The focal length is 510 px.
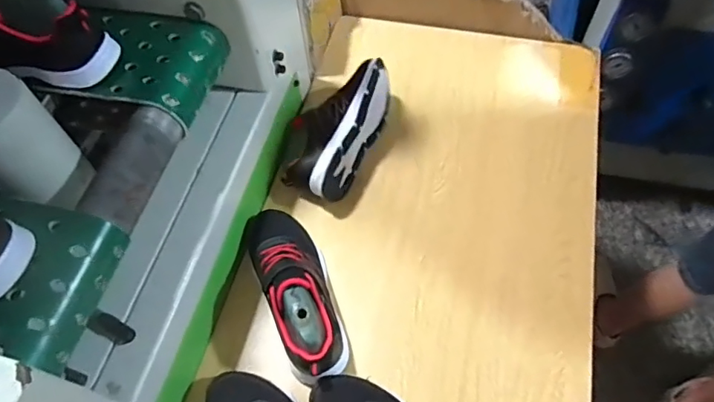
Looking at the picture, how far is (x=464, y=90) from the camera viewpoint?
86.6 centimetres

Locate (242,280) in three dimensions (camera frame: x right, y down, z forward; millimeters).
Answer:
(-156, 108, 686)

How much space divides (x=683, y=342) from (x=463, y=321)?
1.038 m

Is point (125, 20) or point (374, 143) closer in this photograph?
point (125, 20)

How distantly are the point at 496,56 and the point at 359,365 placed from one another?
1.893 ft

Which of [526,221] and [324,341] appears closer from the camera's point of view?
[324,341]

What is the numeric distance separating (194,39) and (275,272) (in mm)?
296

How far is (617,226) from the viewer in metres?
1.581

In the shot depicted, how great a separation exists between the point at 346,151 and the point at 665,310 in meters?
0.837

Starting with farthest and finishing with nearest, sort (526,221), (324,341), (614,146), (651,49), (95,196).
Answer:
(614,146)
(651,49)
(526,221)
(324,341)
(95,196)

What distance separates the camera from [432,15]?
0.933 meters

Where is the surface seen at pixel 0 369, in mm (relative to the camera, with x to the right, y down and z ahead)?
(-258, 122, 358)

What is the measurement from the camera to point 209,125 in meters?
0.698

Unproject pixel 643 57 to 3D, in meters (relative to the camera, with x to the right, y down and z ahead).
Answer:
(0.652, -0.327, 1.188)

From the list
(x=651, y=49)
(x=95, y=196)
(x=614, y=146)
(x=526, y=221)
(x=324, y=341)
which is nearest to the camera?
(x=95, y=196)

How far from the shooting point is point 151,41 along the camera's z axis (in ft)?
1.988

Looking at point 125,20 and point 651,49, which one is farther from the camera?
point 651,49

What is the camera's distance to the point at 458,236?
73.6cm

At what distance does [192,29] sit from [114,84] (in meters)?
0.114

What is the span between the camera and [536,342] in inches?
25.69

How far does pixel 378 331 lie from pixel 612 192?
1215 millimetres

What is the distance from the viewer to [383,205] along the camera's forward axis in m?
0.761

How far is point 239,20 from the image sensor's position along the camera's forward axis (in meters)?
0.606
